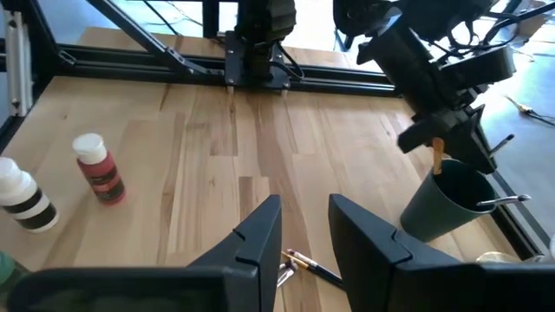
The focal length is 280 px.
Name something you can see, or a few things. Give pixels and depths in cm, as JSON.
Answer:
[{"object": "dark teal cup", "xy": [448, 205], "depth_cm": 32.4}]

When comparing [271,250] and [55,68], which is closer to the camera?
[271,250]

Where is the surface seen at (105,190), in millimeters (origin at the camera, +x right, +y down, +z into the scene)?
(-211, 41, 330)

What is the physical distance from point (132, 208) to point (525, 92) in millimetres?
3485

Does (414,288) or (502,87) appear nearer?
(414,288)

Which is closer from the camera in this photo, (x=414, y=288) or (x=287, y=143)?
(x=414, y=288)

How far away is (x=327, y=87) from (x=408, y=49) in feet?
0.94

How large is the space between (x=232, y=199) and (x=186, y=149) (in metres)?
0.12

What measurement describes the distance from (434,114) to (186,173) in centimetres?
32.4

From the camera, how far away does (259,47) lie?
0.51 meters

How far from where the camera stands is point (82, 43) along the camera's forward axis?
554 mm

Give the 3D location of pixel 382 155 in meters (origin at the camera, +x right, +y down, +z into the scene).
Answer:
(0.179, -0.001, 0.507)

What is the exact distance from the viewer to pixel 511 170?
186.6 cm

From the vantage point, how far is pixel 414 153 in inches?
20.72

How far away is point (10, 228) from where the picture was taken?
31.4cm

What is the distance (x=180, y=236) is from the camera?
34.4 centimetres

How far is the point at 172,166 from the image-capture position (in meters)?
0.41

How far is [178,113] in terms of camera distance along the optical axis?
0.48 m
